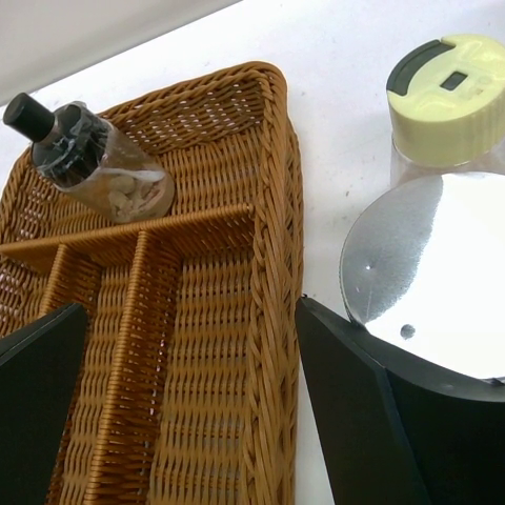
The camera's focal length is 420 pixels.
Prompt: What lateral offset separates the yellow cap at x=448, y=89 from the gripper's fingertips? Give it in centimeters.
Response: 10.7 cm to the right.

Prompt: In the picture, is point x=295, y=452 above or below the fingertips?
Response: Below.

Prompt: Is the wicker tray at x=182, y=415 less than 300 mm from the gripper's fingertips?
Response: Yes.

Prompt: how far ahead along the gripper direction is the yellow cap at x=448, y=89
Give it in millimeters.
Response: 79 mm.

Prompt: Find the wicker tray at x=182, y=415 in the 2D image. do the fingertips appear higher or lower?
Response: Higher.

